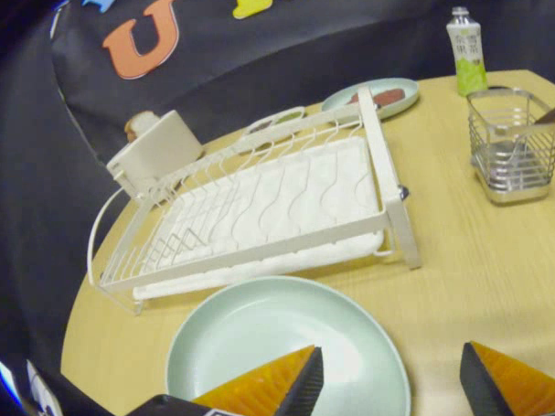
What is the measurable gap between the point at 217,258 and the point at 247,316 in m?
0.068

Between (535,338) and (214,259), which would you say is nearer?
(535,338)

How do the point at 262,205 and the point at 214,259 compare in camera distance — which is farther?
the point at 262,205

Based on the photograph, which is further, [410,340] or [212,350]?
[212,350]

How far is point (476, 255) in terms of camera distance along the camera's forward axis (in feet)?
0.644

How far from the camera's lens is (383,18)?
1.872 ft

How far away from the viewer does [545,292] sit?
0.137 metres

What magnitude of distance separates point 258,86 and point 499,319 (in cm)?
83.5

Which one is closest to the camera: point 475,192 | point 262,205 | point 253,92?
point 475,192

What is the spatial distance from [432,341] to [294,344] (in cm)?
10.7

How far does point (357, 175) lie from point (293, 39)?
563 mm

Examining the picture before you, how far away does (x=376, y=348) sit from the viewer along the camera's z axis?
0.168 metres

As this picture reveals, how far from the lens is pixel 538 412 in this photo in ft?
0.132

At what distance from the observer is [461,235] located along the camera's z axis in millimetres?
221

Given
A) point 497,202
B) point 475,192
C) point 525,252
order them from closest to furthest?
point 525,252 < point 497,202 < point 475,192

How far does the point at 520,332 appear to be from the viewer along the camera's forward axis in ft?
0.420

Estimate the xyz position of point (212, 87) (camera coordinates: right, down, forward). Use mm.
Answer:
(-231, -404, 803)

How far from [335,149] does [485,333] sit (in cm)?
36.0

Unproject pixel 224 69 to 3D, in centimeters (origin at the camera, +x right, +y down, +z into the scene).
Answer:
(-19.7, -44.7, 76.0)

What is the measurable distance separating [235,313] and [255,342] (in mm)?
42

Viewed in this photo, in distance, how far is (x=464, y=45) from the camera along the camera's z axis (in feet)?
1.183

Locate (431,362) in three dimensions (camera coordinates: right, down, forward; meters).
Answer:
(0.092, 0.119, 0.149)

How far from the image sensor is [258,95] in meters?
0.807
